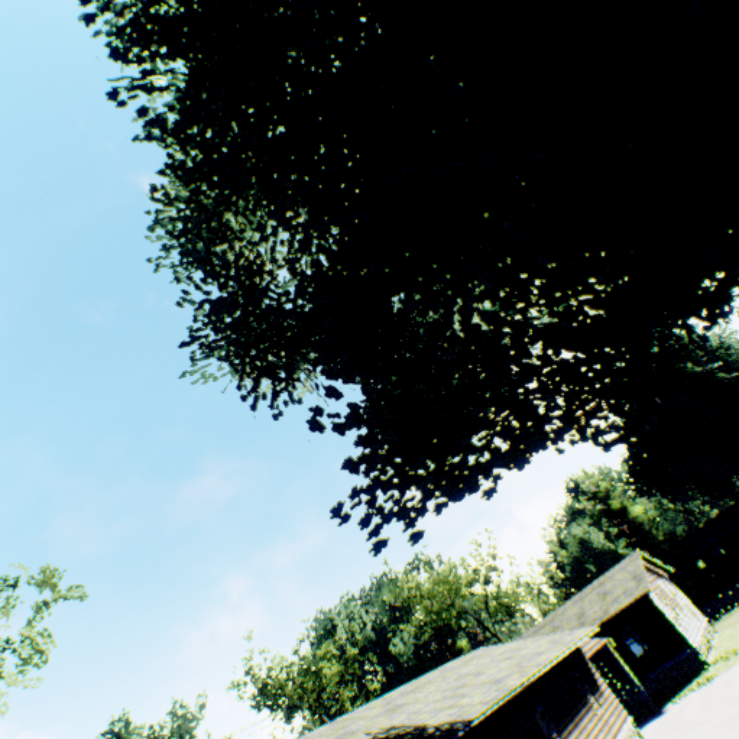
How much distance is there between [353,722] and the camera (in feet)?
51.6

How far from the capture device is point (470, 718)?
41.2ft

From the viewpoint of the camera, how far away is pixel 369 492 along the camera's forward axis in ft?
40.3

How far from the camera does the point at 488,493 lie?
8.82 metres

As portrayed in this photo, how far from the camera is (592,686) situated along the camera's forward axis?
21.0m

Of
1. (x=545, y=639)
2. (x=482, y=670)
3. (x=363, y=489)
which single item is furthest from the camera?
(x=545, y=639)

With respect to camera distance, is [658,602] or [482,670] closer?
[482,670]

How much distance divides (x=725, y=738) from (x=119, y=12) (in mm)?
28725

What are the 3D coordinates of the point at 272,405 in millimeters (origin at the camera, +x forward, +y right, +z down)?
(16522, -3495, 1336)

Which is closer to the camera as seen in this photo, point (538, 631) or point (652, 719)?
point (652, 719)

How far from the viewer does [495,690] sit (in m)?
15.0

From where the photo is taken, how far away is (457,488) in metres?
9.46

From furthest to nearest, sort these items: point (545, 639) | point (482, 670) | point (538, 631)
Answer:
point (538, 631) → point (545, 639) → point (482, 670)

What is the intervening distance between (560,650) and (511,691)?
19.5ft

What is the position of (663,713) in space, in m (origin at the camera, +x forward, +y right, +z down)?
(23.44, 14.78, 17.42)

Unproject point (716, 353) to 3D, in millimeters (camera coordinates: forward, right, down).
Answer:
(76448, 56295, -2398)

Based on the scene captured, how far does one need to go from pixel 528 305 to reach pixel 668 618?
25.8m

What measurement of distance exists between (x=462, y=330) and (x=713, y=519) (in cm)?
7696

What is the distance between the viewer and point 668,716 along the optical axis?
2234 centimetres

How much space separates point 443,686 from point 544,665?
397 cm

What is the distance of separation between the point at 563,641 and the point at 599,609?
11.6 m

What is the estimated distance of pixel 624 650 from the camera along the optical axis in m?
28.9

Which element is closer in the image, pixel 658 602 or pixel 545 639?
pixel 545 639
